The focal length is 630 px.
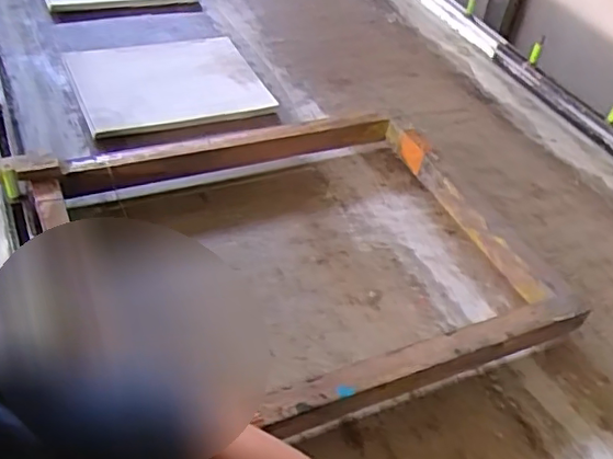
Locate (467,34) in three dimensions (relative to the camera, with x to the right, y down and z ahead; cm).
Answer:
(31.2, -37.8, 121.8)

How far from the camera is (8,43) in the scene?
3.484 feet

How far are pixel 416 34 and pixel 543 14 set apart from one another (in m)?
0.367

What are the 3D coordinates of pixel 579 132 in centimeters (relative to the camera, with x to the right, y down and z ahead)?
(43.0, -15.4, 99.0)

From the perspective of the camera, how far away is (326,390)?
1.803 ft

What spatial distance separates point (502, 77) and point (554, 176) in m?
0.294

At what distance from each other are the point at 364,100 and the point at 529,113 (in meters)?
0.277

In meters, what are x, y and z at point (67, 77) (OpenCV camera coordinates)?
(-0.364, -0.232, 0.959)

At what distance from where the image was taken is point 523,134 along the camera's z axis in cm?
98.7

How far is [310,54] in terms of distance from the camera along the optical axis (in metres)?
1.077

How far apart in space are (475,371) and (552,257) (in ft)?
0.737

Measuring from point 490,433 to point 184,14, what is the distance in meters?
0.898

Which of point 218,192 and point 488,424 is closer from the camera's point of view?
point 488,424

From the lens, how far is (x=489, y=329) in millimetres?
620

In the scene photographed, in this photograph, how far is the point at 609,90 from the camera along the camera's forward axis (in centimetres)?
127.8

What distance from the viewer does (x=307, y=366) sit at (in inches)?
24.72

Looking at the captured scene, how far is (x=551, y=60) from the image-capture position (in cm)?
134.2

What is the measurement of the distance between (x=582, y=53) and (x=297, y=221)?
864 mm

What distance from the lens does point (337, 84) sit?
102.8cm

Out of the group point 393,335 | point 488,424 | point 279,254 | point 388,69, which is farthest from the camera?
point 388,69

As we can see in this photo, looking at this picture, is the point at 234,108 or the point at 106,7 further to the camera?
the point at 106,7

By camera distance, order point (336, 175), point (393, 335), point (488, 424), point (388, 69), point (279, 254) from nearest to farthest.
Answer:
1. point (488, 424)
2. point (393, 335)
3. point (279, 254)
4. point (336, 175)
5. point (388, 69)

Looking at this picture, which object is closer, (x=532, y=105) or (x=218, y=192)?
(x=218, y=192)
